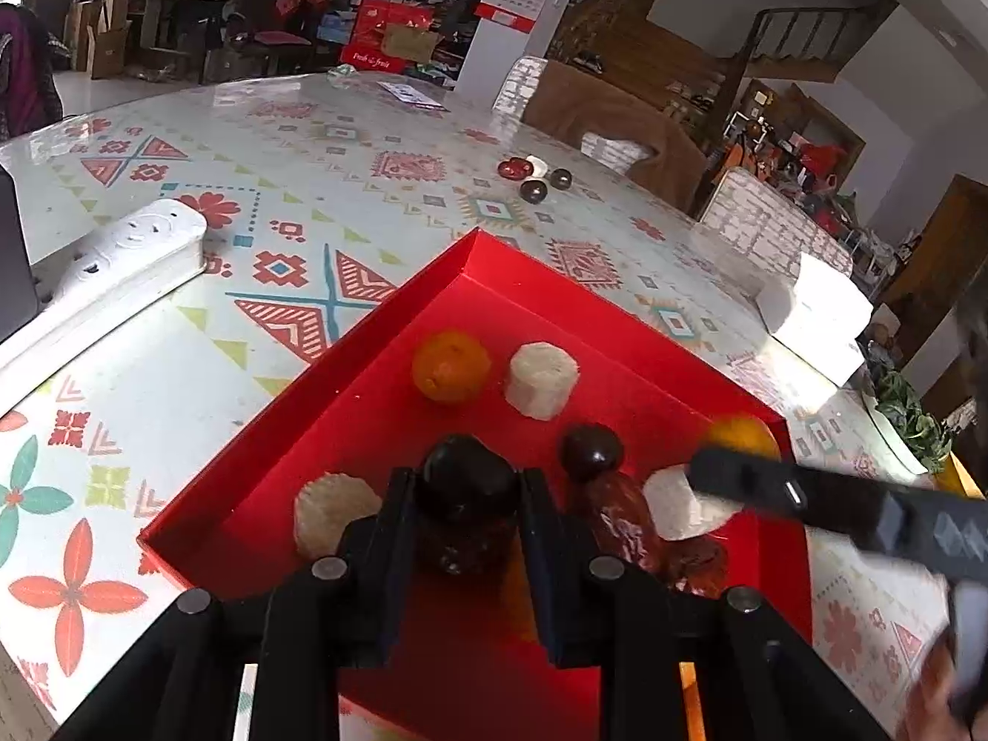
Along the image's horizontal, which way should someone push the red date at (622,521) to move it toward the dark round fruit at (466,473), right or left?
Left.
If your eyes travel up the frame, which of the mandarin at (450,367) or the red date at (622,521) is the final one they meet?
The mandarin.
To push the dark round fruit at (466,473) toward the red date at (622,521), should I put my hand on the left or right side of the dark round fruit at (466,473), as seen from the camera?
Left.
